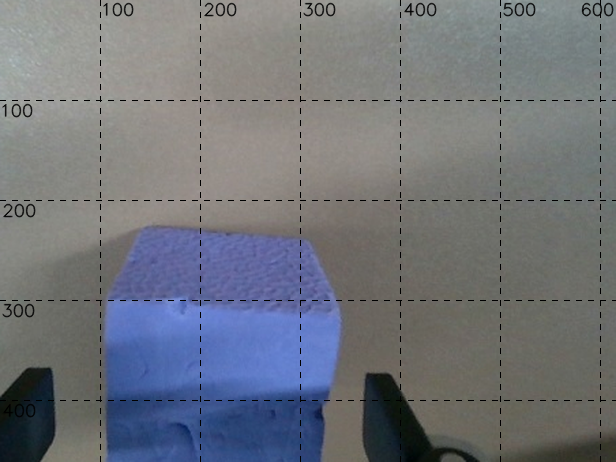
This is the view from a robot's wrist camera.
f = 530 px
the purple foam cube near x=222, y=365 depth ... 13 centimetres.
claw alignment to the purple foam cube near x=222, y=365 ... Right by 1 centimetre, up by 2 centimetres.
